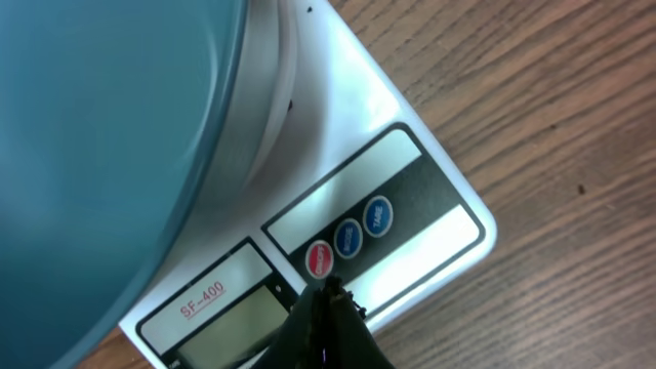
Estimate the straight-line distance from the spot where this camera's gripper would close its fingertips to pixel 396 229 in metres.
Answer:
0.044

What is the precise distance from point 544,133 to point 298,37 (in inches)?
4.10

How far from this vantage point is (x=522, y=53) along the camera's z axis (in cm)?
13.3

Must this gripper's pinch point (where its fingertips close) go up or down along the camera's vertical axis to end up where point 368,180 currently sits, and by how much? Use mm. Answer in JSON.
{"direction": "up", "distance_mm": 35}

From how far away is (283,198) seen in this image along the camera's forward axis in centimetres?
12.8

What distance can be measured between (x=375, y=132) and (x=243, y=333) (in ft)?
0.320

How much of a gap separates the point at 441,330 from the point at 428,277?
3.3 centimetres

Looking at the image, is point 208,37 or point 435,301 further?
point 435,301

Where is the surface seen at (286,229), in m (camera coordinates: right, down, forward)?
(-0.017, 0.017, 0.130)

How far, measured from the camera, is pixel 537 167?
0.134m

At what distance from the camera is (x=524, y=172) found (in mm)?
135

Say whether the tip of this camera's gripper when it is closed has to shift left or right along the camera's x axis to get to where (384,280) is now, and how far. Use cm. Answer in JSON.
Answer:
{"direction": "right", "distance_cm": 2.3}

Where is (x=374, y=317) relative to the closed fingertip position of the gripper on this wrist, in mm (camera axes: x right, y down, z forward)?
(19, 19, 37)

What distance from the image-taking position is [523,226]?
0.136m

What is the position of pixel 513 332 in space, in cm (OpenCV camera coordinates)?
(7.7, 6.2, 13.9)

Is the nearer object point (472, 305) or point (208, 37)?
point (208, 37)

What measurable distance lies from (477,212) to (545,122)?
0.160 feet

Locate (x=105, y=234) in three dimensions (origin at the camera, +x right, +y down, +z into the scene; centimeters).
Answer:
(-8.0, 1.8, 11.8)

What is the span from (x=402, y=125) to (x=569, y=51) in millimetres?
76

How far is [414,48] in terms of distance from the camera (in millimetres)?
139

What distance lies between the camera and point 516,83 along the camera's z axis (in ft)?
0.439

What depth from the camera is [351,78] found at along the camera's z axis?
0.122 m

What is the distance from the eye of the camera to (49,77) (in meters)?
0.124
